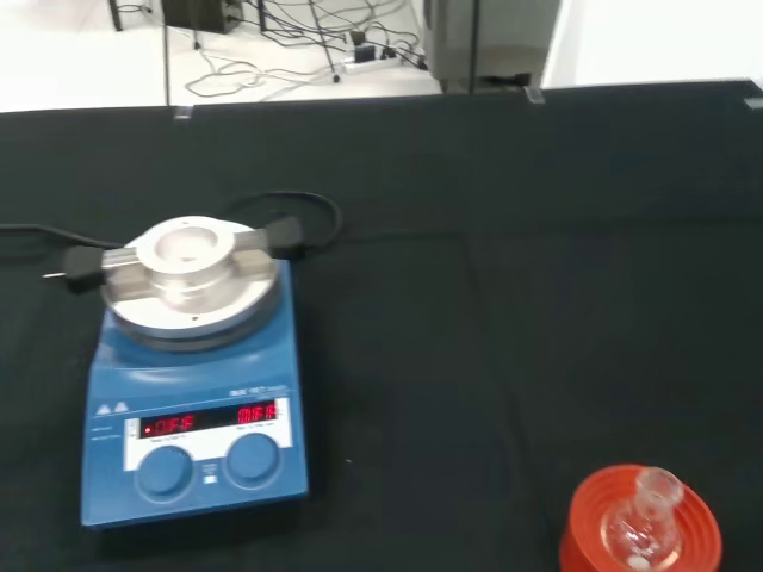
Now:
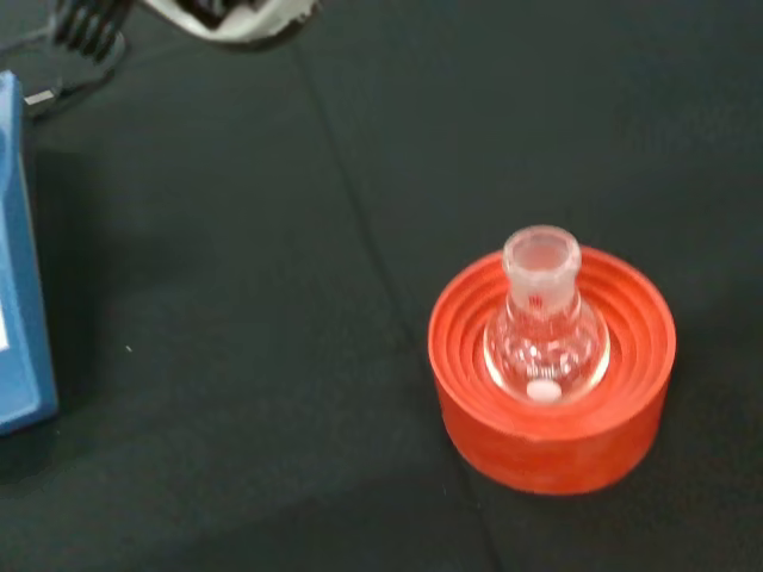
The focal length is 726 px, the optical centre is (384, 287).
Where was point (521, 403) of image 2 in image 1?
[623, 567]
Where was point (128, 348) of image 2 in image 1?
[348, 460]
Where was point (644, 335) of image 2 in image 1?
[702, 543]
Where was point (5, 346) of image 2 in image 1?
[290, 444]
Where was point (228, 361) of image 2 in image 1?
[417, 486]
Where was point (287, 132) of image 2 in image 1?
[459, 325]
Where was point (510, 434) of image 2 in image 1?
out of view
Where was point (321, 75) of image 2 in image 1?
[484, 286]
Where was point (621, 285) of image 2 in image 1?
[694, 511]
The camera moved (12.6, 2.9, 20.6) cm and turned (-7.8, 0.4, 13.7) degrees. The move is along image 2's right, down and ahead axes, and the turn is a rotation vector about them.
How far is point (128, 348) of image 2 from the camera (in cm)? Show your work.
Same point in image 1: (348, 460)
Lens distortion: small
Without the rotation = (348, 460) rotated by (7.8, -0.4, -13.7) degrees = (373, 363)
Disparity in x = 373 - 128 = 245 px
Pixels from centre = 373 - 384 = -11 px
Depth = (focal length × move right - pixels from centre × move ahead) / disparity = (726 × 12.6 - (-11) × 20.6) / 245 = (9147.6 - (-226.6)) / 245 = 9374.2 / 245 = 38.3 cm
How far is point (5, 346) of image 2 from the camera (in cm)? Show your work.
Same point in image 1: (290, 444)
Lens distortion: small
Without the rotation = (290, 444) rotated by (7.8, -0.4, -13.7) degrees = (314, 362)
Disparity in x = 314 - 5 = 309 px
Pixels from centre = 314 - 384 = -70 px
Depth = (focal length × move right - pixels from centre × move ahead) / disparity = (726 × 12.6 - (-70) × 20.6) / 309 = (9147.6 - (-1442)) / 309 = 10589.6 / 309 = 34.3 cm
